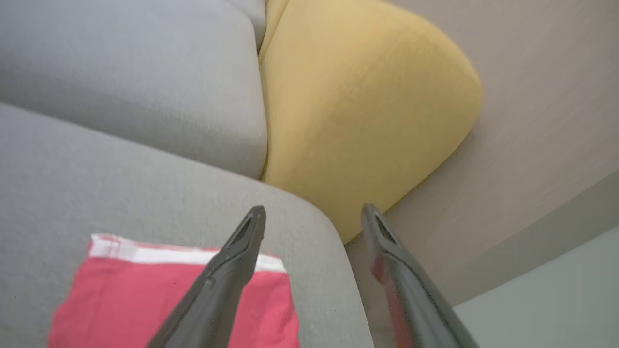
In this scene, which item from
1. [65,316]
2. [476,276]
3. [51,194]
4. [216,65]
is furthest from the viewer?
[216,65]

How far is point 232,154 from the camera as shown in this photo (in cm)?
49.6

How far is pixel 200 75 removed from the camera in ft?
1.690

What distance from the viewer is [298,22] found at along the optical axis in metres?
0.731

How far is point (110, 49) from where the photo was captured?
40.5 cm

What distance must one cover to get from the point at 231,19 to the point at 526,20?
3.172 ft

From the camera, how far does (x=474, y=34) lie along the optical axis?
0.572m

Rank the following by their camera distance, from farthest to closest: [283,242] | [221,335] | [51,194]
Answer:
[283,242] > [51,194] > [221,335]

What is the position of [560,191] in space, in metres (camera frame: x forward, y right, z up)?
(0.368, 0.404, 0.004)

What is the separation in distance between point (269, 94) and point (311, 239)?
540 millimetres

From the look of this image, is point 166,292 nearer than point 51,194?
Yes

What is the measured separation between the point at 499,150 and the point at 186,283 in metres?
0.564

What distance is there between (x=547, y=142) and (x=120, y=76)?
2.427 feet

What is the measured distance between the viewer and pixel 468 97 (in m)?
0.419

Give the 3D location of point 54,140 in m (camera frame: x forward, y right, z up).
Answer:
(0.237, -0.268, 0.056)

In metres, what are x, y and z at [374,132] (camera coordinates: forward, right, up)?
(0.422, 0.114, 0.109)

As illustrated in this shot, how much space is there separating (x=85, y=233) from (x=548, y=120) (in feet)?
2.184

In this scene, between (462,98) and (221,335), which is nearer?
(221,335)

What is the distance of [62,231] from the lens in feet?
0.606

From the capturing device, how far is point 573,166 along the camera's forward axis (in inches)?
14.21

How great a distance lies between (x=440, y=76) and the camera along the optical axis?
0.381 metres

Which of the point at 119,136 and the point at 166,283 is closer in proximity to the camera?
the point at 166,283

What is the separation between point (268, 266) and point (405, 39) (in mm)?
378
